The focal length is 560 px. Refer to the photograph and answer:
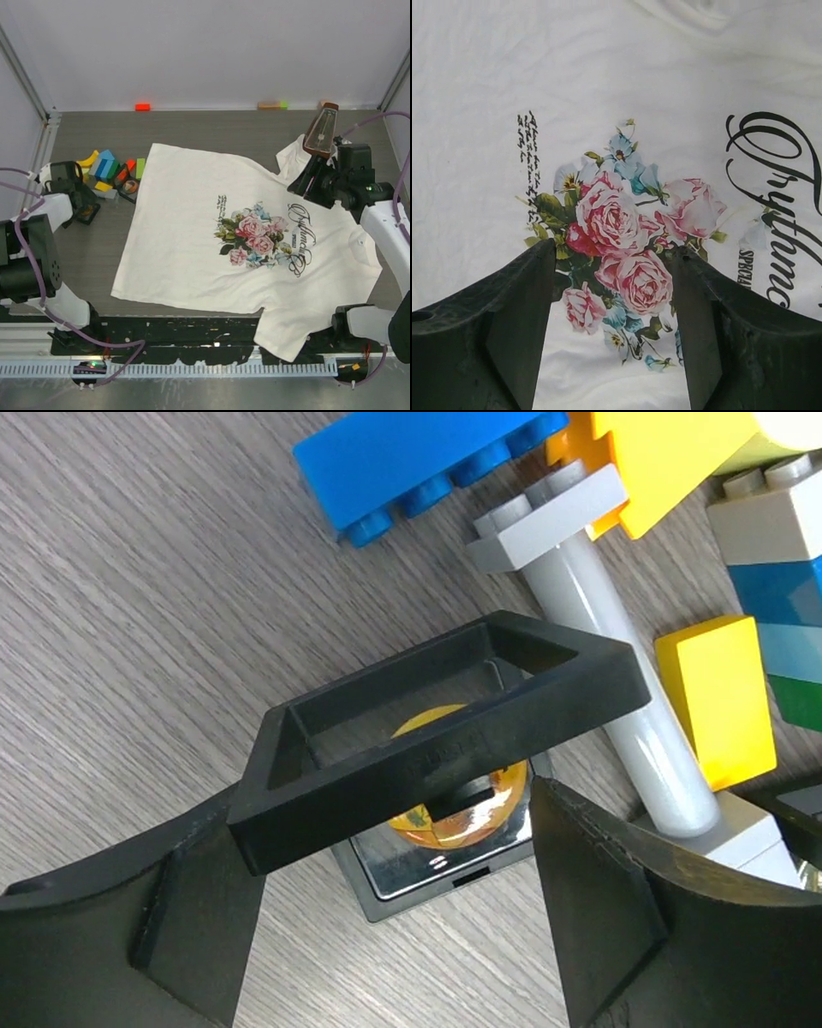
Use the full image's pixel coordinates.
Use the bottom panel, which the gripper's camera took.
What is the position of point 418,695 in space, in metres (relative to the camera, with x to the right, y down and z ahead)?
(0.002, -0.007, 0.151)

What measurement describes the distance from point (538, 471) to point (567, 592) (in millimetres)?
40

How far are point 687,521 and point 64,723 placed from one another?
0.187 meters

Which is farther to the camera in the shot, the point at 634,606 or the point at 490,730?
the point at 634,606

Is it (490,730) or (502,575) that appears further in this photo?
(502,575)

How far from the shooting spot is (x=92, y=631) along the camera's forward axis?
0.147 meters

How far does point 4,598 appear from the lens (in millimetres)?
143

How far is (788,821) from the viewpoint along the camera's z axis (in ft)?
0.531

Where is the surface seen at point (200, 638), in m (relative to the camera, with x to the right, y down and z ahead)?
(-0.057, -0.022, 0.151)

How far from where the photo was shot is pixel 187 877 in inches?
3.60

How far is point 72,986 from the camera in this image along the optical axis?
2.41 inches

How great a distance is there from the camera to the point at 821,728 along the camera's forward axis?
167 mm

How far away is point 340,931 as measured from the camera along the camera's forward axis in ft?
0.580

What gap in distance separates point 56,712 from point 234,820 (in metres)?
0.097

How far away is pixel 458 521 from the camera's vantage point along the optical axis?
153 mm

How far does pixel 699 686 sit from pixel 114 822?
0.175 metres

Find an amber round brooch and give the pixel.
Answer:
[470,814]

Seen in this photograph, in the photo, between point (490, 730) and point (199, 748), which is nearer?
point (490, 730)
